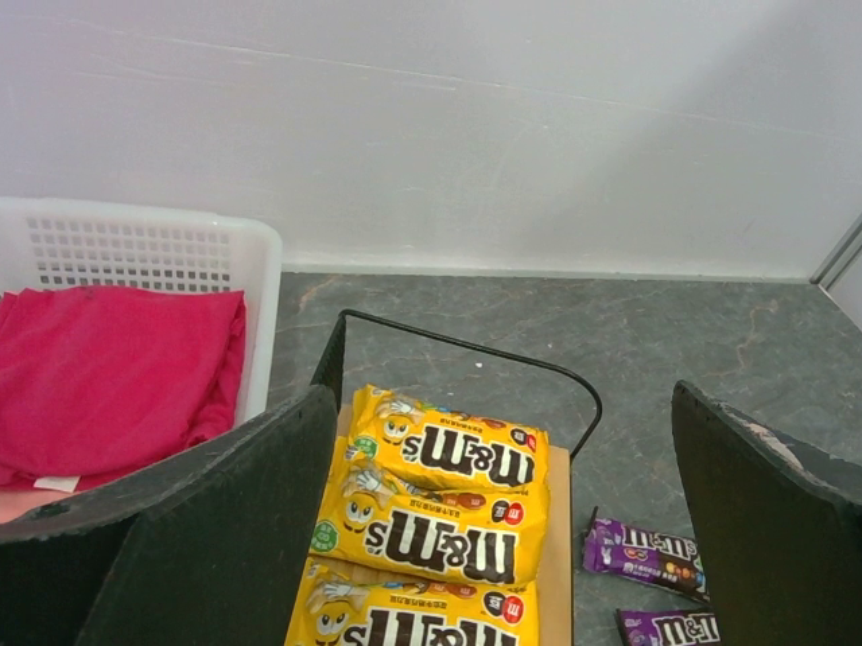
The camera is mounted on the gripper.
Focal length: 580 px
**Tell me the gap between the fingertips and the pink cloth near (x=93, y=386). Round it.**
around 0.44 m

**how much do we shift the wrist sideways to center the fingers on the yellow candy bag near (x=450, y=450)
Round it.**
0.03 m left

